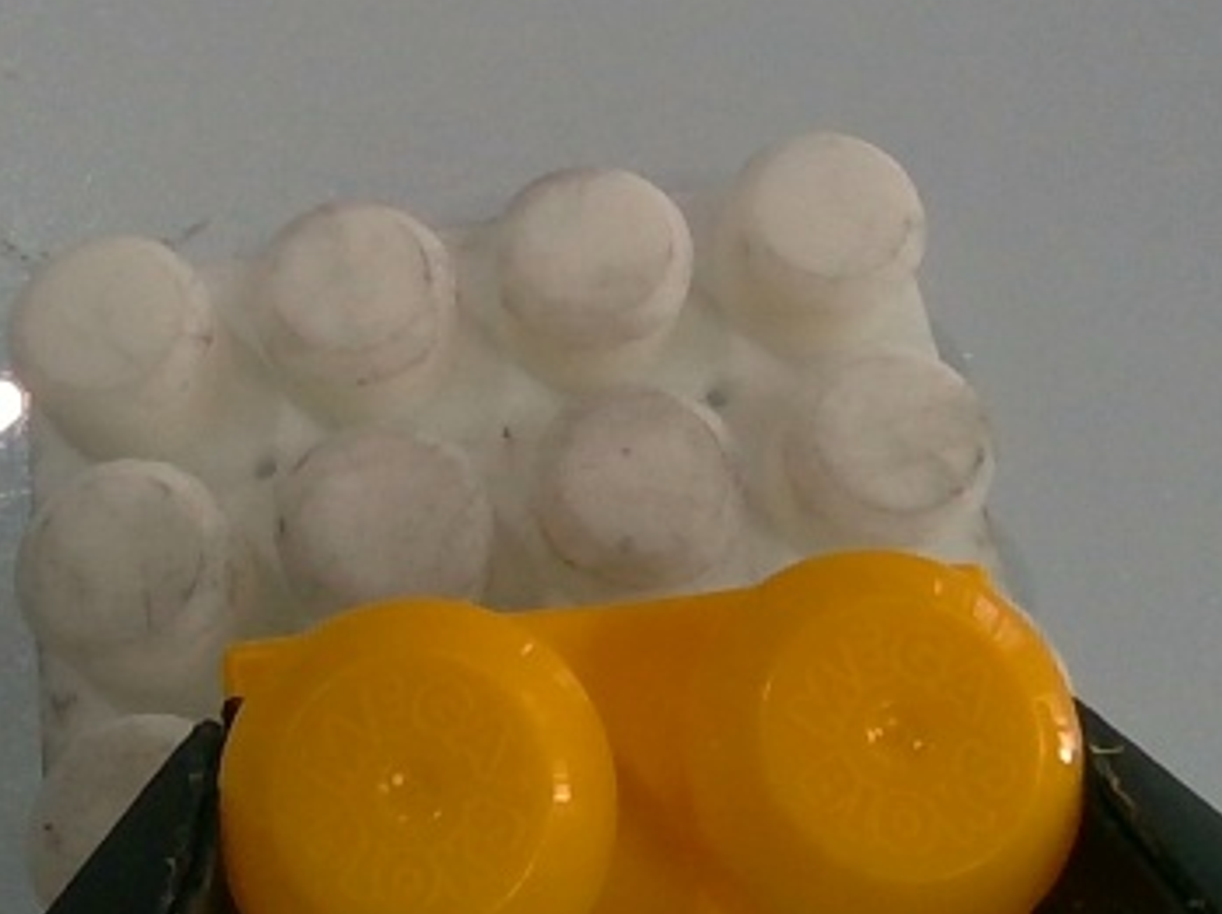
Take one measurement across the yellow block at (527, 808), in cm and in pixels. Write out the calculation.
Real size: about 5.3 cm
Edges: (227, 843), (1079, 744)
Apparent size = sqrt((1079 - 227)^2 + (843 - 744)^2) = 858 px
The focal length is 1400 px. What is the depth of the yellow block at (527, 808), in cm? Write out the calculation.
Depth = focal length * real size / apparent size = 1400 * 5.3 / 858 = 8.6 cm
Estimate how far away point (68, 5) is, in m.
0.229
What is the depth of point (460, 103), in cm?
21.8
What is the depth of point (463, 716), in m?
0.085
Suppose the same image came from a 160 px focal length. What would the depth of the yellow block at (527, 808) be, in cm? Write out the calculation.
Depth = focal length * real size / apparent size = 160 * 5.3 / 858 = 1.0 cm
